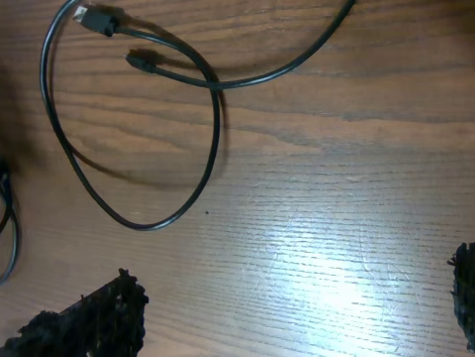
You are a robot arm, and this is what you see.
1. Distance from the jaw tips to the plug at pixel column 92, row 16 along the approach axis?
about 18.6cm
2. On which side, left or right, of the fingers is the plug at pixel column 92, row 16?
left
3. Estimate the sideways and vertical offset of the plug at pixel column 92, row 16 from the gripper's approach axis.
14.2cm left / 8.1cm up
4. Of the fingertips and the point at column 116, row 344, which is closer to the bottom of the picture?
the point at column 116, row 344
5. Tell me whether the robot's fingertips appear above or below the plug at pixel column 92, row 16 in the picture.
below
